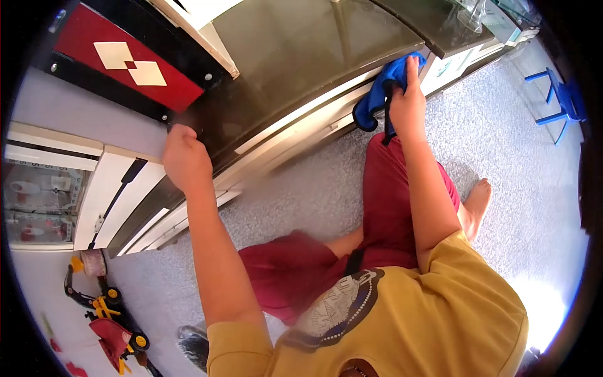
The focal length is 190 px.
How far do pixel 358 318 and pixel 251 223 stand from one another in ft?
1.739

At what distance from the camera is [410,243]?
395 mm

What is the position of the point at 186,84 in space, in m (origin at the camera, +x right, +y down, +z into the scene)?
(-0.202, -0.185, 0.271)

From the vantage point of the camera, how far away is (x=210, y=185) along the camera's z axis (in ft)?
0.946

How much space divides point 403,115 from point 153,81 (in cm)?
42.4

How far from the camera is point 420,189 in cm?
28.0

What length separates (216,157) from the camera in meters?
0.328

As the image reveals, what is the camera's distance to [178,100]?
289mm

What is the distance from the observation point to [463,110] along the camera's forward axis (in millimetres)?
517

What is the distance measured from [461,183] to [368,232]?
42.8 cm

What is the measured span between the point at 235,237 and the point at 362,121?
1.900 ft

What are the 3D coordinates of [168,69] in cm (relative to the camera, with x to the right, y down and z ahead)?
(-21.2, -19.1, 21.7)

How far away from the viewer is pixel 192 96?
302mm

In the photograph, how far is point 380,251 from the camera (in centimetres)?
41.4

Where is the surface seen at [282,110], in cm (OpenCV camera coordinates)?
(-2.4, -12.0, 28.8)

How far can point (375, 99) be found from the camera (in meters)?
0.306

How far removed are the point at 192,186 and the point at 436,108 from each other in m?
0.789
